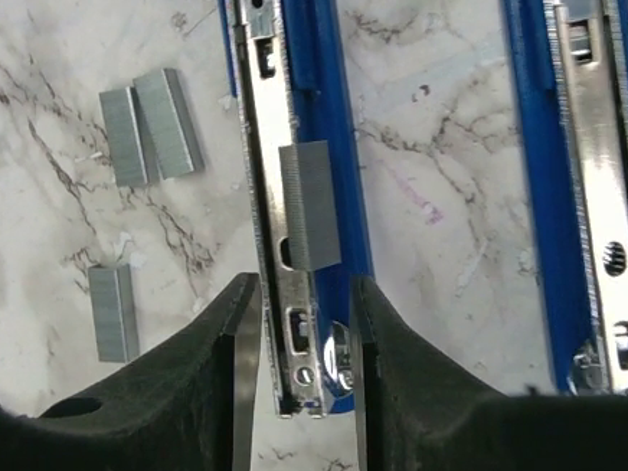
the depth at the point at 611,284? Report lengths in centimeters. Approx. 16.0 centimeters
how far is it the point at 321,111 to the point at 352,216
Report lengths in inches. Approx. 1.3 inches
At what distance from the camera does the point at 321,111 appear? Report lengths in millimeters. Approx. 187 millimeters
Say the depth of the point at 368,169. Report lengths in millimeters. Approx. 198 millimeters
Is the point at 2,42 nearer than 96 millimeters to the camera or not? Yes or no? No
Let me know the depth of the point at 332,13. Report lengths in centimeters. Approx. 18.6 centimeters
